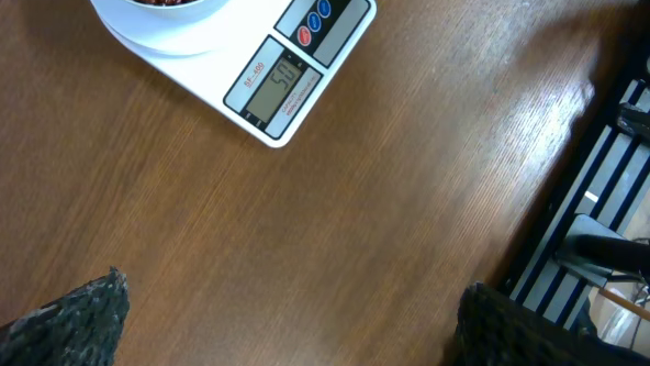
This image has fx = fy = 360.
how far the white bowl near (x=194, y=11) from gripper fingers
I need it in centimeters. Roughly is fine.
21

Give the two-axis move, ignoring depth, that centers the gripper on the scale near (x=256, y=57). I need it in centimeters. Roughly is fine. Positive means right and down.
(-3, -3)

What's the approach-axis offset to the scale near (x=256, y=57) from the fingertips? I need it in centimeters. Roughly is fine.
23

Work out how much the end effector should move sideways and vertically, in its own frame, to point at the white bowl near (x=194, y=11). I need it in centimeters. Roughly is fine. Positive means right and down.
(-7, -6)

